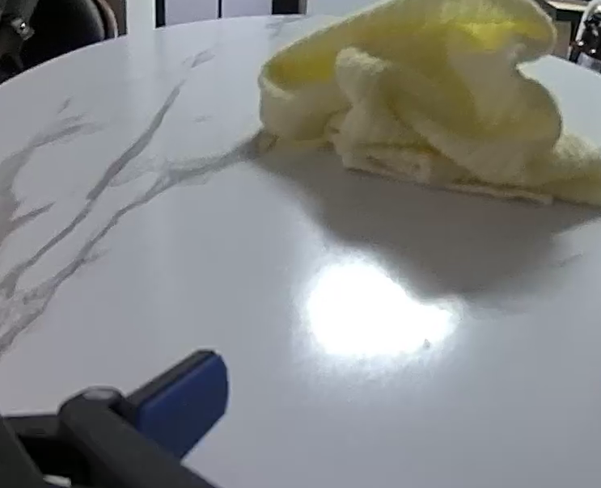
1. does the camera sit more than 20 inches from the pale yellow towel at (433, 89)
No.
2. Distance from the round white marble table at (101, 210) to the pale yellow towel at (433, 89) in inches?
6.7 inches.
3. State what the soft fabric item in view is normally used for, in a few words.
wiping or drying things
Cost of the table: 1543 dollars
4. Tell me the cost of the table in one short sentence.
The table costs 1543 dollars.
5. depth from camera for the round white marble table at (101, 210)
(Unit: inches)
10.8 inches.
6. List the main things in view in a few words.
yellow towel, white marbled table, blue-tipped gripper
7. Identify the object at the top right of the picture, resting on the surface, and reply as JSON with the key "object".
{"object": "crumpled yellow towel"}
